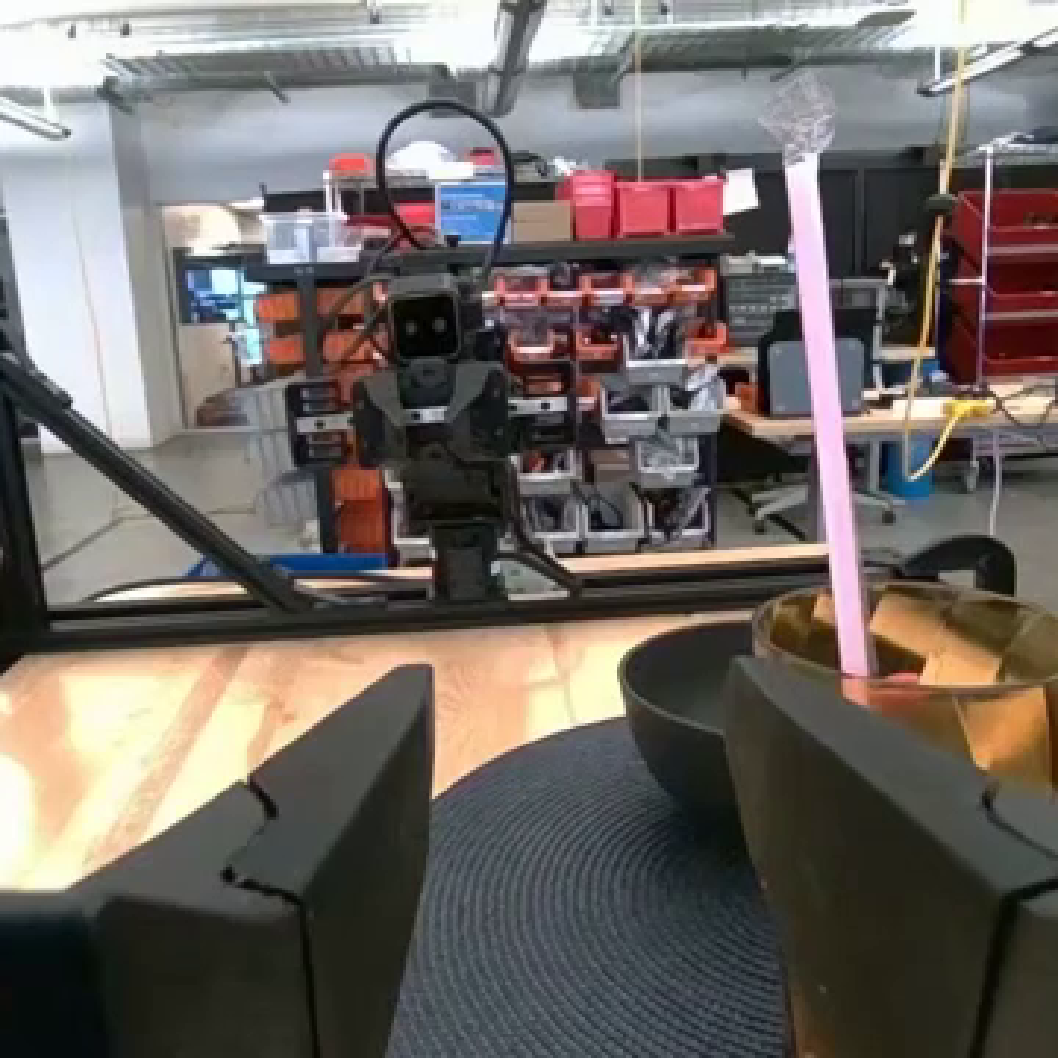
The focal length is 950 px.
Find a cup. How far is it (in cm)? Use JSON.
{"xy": [983, 659], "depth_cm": 29.1}
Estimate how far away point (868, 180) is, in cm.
474.7
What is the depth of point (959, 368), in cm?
454.2
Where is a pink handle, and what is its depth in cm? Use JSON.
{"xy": [797, 174], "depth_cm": 20.9}
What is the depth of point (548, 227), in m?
2.246
